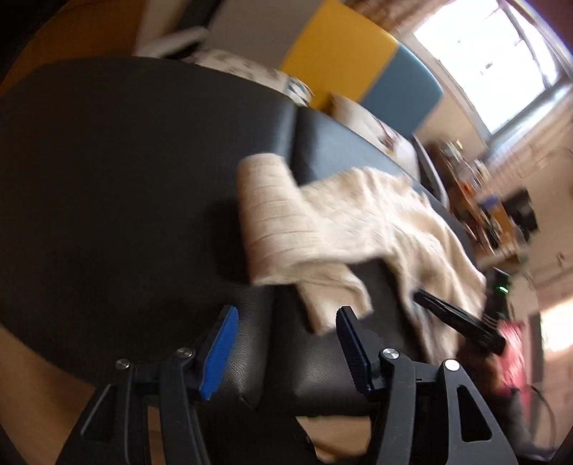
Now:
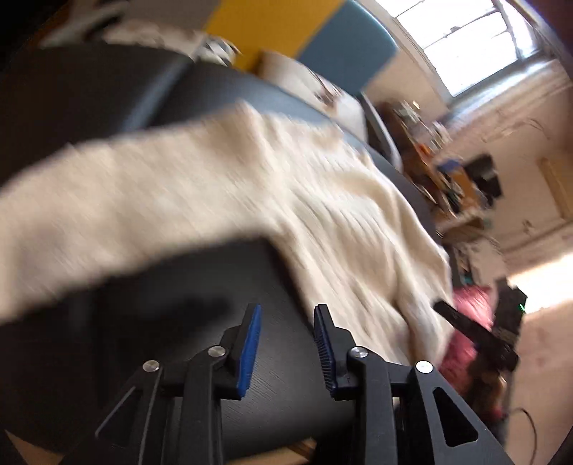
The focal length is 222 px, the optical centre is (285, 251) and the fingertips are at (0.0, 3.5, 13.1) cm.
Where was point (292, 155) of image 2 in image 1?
[385, 200]
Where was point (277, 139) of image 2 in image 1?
[375, 187]
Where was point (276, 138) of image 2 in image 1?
[375, 187]
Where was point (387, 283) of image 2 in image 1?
[444, 296]
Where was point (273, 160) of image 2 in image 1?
[376, 204]
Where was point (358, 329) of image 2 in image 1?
[429, 335]
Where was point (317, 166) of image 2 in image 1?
[398, 208]
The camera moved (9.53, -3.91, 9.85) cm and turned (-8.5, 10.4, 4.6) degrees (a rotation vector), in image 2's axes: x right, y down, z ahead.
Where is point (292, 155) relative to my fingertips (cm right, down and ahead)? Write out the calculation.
In image 1: (385, 200)
Lens distortion: too large to triangulate
Estimated depth ~ 29.9 cm
Right of the camera ~ 1.0 cm
Down from the camera ~ -14.0 cm
Offset = (right, down, depth) - fingertips = (1.0, -14.0, 29.9) - (0.0, 3.5, 13.1) = (1.0, -17.5, 16.8) cm
Between the fingers? no
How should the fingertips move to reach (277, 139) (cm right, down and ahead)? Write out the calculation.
In image 1: (375, 187)
Lens distortion: too large to triangulate
Estimated depth ~ 29.1 cm
Right of the camera ~ -1.1 cm
Down from the camera ~ -16.3 cm
Offset = (right, down, depth) - fingertips = (-1.1, -16.3, 29.1) - (0.0, 3.5, 13.1) = (-1.1, -19.8, 16.0) cm
Between the fingers? no
